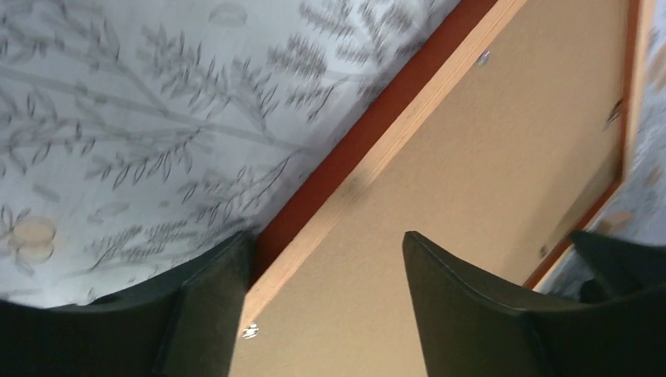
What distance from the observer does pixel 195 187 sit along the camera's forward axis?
0.128 m

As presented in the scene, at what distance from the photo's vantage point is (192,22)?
0.339 ft

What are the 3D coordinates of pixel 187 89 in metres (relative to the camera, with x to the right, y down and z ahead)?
(-0.049, -0.034, 0.111)

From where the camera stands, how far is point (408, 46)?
15.1cm

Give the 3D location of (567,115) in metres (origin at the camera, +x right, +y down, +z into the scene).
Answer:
(0.169, -0.056, 0.243)

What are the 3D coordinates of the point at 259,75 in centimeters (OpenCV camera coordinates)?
(-2.7, -4.2, 12.2)

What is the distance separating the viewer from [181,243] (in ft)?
0.446

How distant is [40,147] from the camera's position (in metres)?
0.097

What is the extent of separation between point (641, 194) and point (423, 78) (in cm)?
56.1

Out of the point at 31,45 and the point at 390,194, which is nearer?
the point at 31,45

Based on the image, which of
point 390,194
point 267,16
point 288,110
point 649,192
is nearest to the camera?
point 267,16

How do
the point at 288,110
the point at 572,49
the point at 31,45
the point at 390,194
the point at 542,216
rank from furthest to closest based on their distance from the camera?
the point at 542,216 > the point at 572,49 > the point at 390,194 > the point at 288,110 > the point at 31,45

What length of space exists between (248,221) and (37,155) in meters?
0.074

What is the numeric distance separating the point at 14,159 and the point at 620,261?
42.3cm

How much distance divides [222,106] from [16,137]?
0.189 feet

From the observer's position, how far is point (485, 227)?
0.829 feet

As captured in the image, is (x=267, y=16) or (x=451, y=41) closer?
(x=267, y=16)

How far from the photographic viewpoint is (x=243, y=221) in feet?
0.482

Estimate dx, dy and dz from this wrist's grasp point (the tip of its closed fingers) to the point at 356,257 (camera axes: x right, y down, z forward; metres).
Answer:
(0.014, 0.017, 0.035)

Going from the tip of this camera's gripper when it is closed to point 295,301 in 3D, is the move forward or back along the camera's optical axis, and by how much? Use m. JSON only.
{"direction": "forward", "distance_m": 0.025}

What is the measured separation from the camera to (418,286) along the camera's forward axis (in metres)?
0.122

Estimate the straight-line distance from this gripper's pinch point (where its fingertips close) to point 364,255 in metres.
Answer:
0.046

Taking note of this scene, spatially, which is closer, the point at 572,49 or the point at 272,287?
the point at 272,287

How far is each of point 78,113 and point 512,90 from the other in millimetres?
206

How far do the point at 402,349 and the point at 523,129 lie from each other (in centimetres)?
18.5

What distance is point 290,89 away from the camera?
131 mm

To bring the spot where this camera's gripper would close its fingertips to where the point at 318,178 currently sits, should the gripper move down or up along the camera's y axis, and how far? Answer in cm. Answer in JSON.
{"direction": "up", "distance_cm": 2.5}
